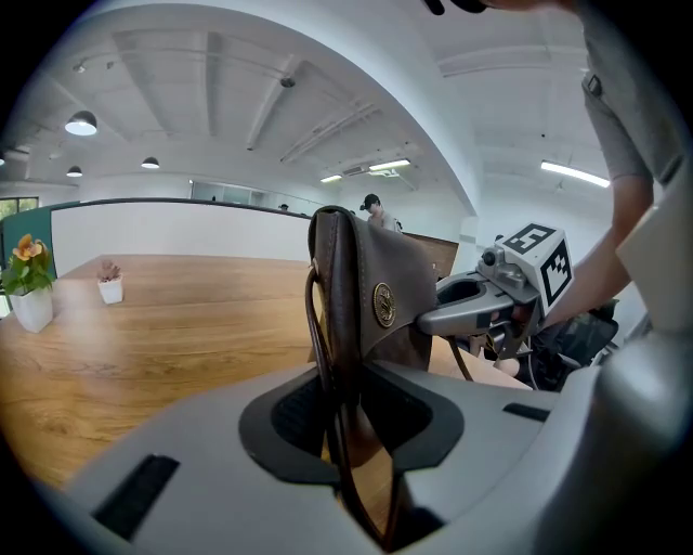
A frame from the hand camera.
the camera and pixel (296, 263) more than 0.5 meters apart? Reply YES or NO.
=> YES
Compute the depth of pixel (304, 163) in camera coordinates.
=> 5.23 meters
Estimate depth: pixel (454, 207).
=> 3.54 meters
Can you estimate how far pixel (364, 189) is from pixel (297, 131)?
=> 2.66 meters
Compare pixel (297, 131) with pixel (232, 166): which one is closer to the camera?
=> pixel (297, 131)
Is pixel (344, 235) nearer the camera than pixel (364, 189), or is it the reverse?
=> pixel (344, 235)
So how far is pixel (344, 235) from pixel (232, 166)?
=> 6.66 meters
